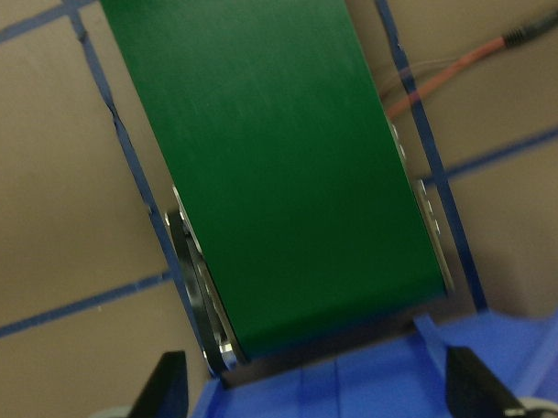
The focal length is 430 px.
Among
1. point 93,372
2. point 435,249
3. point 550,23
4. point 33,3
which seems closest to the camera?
point 435,249

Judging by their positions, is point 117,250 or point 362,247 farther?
point 117,250

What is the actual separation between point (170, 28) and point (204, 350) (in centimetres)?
22.7

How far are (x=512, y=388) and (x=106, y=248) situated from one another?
0.33 m

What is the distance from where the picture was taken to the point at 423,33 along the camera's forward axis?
33.7 centimetres

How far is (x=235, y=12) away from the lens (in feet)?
0.91

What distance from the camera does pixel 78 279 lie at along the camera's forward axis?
38.9 centimetres

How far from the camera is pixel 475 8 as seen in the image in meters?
0.33

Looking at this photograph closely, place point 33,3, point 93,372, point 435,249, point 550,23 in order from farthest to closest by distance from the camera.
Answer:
point 93,372 > point 33,3 > point 550,23 > point 435,249

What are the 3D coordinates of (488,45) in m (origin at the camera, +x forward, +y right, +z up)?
(0.334, 0.166, 0.130)

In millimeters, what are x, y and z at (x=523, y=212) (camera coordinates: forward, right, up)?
(349, 201, -3)

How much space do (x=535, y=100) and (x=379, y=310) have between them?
0.693 feet

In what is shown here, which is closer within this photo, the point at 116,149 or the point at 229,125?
the point at 229,125

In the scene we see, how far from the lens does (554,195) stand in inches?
13.58

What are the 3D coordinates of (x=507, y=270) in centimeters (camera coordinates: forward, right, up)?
(35.6, 19.1, -5.1)

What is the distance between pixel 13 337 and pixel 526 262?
1.526 feet

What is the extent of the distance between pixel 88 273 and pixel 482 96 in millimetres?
370

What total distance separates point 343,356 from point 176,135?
22.9 cm

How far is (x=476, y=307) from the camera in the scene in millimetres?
361

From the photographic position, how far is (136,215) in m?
0.38

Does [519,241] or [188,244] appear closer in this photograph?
[188,244]

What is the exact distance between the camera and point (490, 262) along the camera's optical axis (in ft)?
1.17

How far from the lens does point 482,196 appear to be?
35.0 cm
